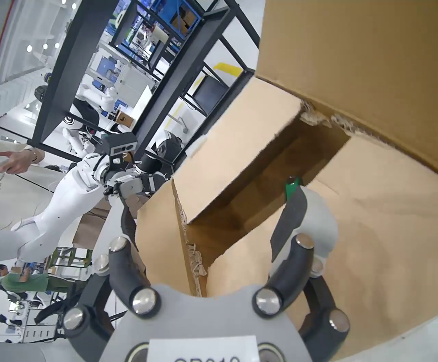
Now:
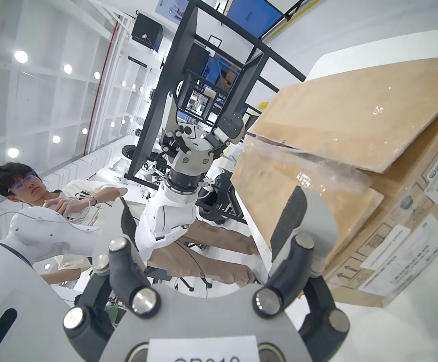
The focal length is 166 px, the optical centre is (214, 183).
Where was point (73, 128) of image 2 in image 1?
out of view
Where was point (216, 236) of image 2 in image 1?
hidden
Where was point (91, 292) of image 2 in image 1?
on the gripper
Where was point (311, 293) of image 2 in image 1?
on the gripper
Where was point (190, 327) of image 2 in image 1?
on the gripper
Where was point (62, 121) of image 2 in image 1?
out of view
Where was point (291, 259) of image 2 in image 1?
on the gripper
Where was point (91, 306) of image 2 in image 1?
on the gripper
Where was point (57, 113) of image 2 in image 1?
out of view
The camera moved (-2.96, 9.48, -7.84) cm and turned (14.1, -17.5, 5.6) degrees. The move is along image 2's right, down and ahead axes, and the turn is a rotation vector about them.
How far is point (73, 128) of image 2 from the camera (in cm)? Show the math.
In image 1: out of view, so can't triangulate
Depth by eye ≈ 412.6 cm
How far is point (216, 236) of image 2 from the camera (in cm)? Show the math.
In image 1: hidden, so can't triangulate
Depth by eye ≈ 115.2 cm
